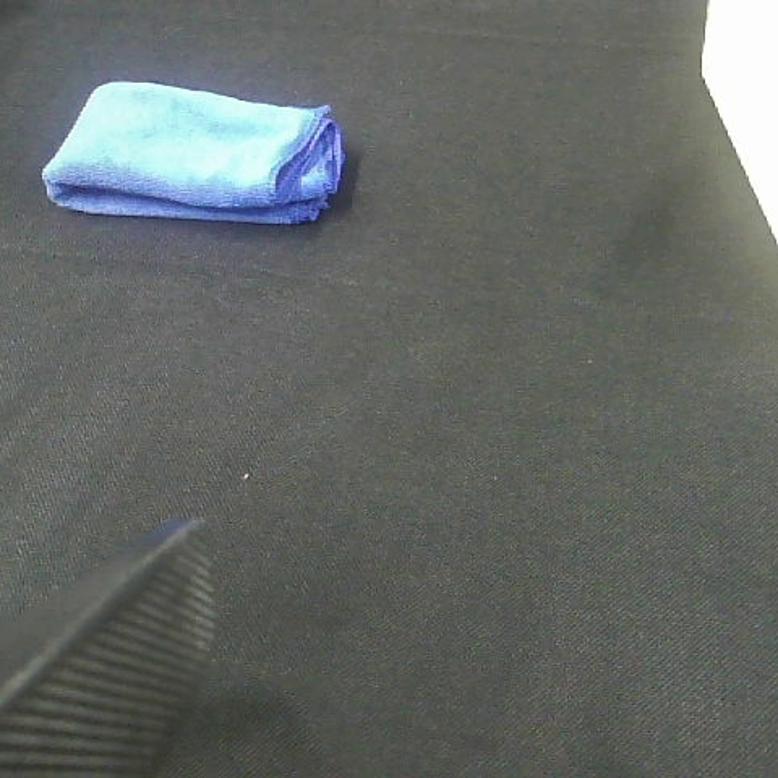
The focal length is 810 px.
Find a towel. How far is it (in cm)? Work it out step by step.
Pixel: (153, 149)
Opposite edges: (62, 145), (342, 160)
Apparent size = √((342 − 62)² + (160 − 145)²) = 280 px
Real size ≈ 16.5 cm
Depth = focal length × real size ÷ apparent size = 810 × 16.5 ÷ 280 = 47.7 cm
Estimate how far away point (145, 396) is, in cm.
42.3
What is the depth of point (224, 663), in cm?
34.4
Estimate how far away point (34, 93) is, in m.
0.571
